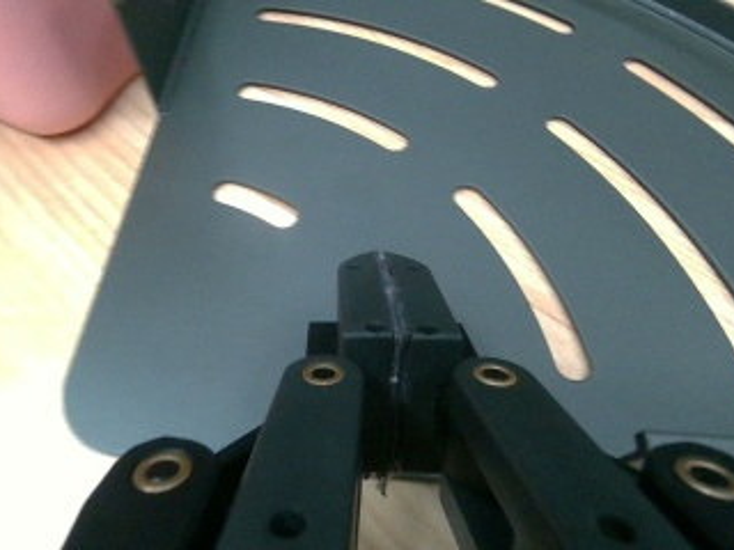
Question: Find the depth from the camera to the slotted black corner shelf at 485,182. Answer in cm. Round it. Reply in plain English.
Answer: The camera sees the slotted black corner shelf at 485,182 at a depth of 14 centimeters.

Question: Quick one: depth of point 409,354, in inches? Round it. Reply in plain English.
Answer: The depth of point 409,354 is 3 inches.

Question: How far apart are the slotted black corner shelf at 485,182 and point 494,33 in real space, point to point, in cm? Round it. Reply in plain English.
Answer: The segment joining the slotted black corner shelf at 485,182 and point 494,33 has a length of 7 centimeters.

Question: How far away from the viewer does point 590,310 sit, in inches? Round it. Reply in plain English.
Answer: From the lens, point 590,310 is about 5 inches away.

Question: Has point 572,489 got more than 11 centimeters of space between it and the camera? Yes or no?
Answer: no

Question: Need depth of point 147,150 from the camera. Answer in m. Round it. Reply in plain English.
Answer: In camera coordinates, point 147,150 has a depth of 0.14 meters.

